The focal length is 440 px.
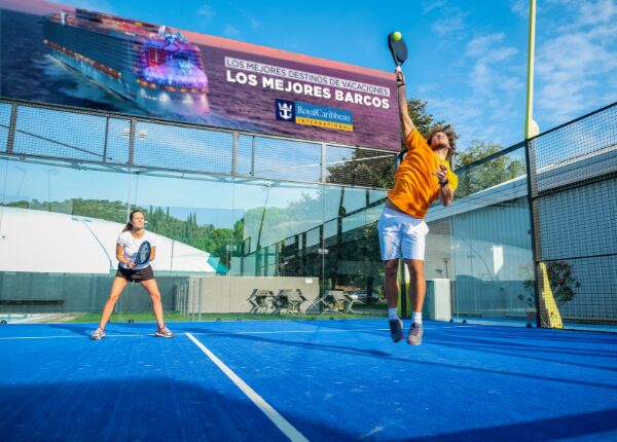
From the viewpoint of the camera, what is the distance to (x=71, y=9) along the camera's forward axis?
898 cm

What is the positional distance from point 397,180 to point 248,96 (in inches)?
280

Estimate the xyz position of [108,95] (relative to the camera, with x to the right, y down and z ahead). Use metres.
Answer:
(-4.09, -2.58, 9.09)

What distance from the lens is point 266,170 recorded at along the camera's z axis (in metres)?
10.4

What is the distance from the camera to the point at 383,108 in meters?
11.4

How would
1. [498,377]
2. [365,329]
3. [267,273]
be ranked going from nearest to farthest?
1. [498,377]
2. [365,329]
3. [267,273]

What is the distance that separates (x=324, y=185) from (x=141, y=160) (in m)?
4.25

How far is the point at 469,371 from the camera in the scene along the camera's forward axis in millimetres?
2881

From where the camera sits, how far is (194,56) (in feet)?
32.0

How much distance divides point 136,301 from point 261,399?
26.2 ft

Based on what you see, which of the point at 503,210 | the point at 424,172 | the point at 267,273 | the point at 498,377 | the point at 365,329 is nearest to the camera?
the point at 498,377

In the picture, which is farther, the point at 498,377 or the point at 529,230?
the point at 529,230

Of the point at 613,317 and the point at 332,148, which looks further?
the point at 332,148

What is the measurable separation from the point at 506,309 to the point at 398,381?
678 cm

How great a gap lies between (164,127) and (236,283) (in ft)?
12.4

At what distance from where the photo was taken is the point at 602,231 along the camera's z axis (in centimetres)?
678

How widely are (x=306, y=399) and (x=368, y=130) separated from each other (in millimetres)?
9690

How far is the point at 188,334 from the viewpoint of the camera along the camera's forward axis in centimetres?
558

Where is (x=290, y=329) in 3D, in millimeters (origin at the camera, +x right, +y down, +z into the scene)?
(-269, 1621, 6637)

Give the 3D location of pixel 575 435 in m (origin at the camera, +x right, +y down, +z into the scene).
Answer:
(0.94, 0.76, 1.57)

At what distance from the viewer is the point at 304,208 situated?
427 inches

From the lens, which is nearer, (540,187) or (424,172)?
(424,172)

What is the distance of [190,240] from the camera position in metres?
9.61
